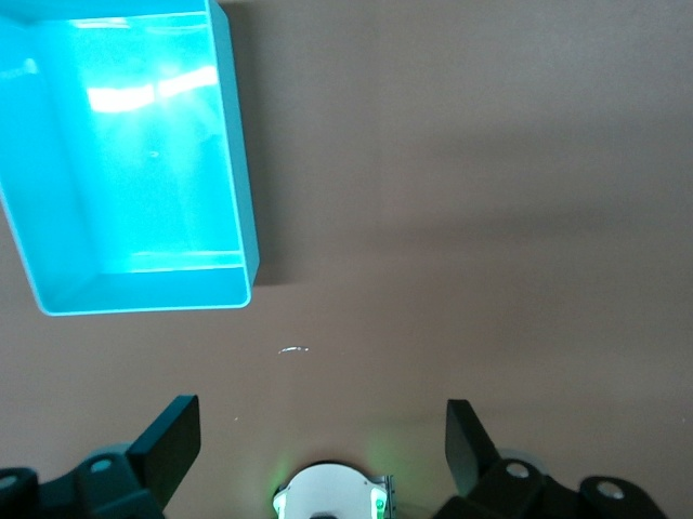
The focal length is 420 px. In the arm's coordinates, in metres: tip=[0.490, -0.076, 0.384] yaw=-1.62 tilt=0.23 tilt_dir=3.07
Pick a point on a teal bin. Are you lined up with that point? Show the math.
Teal bin: pixel (234, 173)
Spot straight below the gripper: (342, 216)
Offset right in the picture ≈ -0.107 m
Offset up in the picture ≈ 0.065 m
Picture right, in the arm's axes = (cos(yaw), sin(yaw)) = (cos(-1.62), sin(-1.62)) = (-0.049, -0.999)
Picture up, in the arm's axes = (-sin(yaw), cos(yaw)) = (0.999, -0.049)
Move = offset right × picture right + offset up × picture up = -0.107 × (-0.049, -0.999) + 0.065 × (0.999, -0.049) = (0.070, 0.104) m
Target = tip + move = (0.490, -0.076) + (0.070, 0.104) = (0.560, 0.028) m
Distance to move = √(0.070² + 0.104²) = 0.125 m
Lined up (within 0.02 m)? 0.125 ≥ 0.02, so no
